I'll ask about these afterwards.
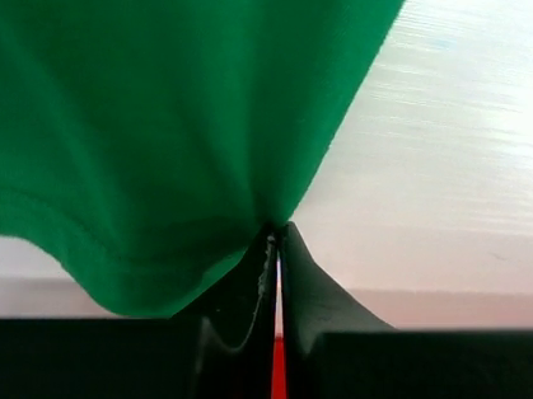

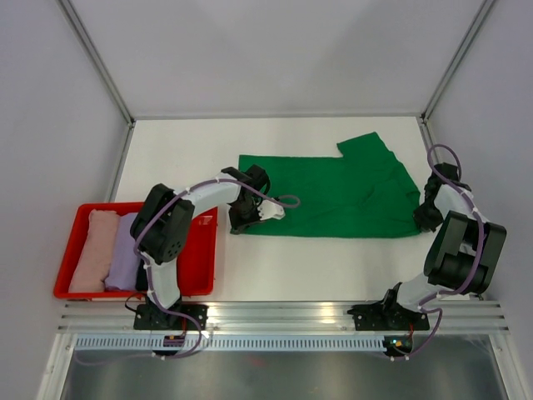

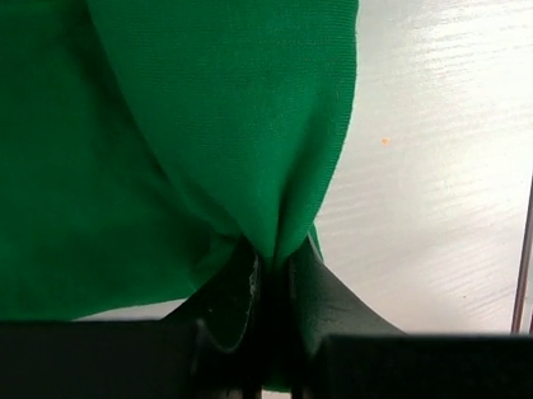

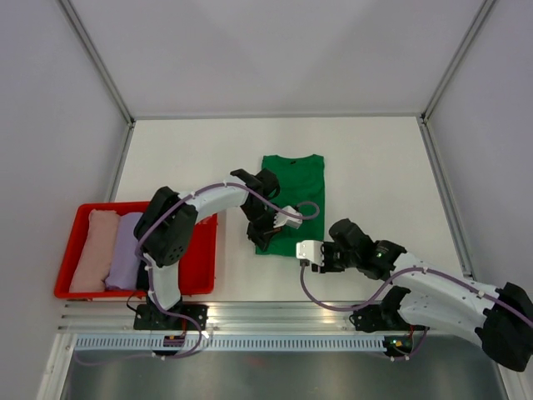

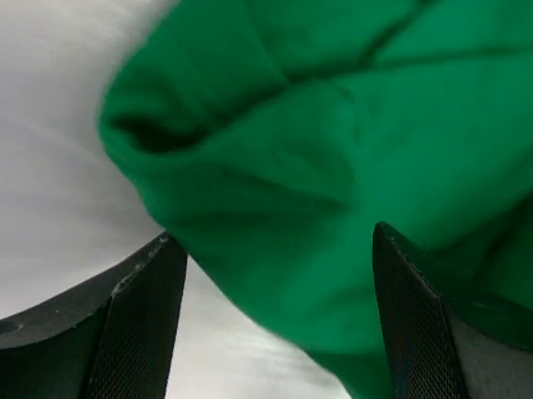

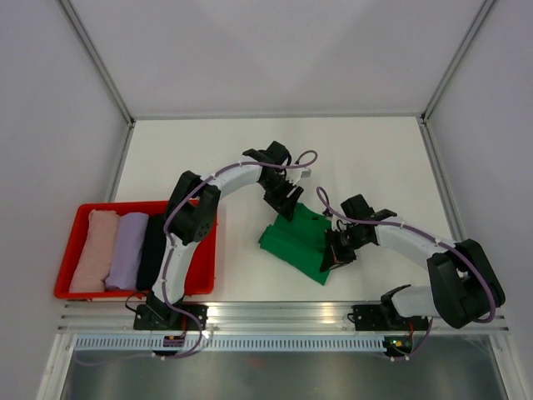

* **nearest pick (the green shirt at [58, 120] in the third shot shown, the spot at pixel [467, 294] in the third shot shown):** the green shirt at [58, 120] in the third shot shown
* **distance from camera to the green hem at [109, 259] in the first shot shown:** 15.6 cm
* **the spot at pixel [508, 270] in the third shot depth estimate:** 25.4 cm
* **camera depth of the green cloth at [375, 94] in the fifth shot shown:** 14.7 cm
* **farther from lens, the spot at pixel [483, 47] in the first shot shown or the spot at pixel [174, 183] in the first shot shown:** the spot at pixel [174, 183] in the first shot shown
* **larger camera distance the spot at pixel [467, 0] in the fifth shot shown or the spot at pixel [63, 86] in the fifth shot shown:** the spot at pixel [467, 0] in the fifth shot shown
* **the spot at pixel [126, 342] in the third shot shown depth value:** 3.4 cm
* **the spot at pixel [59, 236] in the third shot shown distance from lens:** 15.9 cm
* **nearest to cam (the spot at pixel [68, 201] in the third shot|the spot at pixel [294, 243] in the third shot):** the spot at pixel [294, 243] in the third shot
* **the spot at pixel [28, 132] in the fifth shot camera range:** 12.1 cm
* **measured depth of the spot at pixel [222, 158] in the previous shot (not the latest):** 13.4 cm
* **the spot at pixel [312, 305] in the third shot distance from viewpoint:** 8.6 cm
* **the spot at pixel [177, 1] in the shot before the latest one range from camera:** 11.9 cm
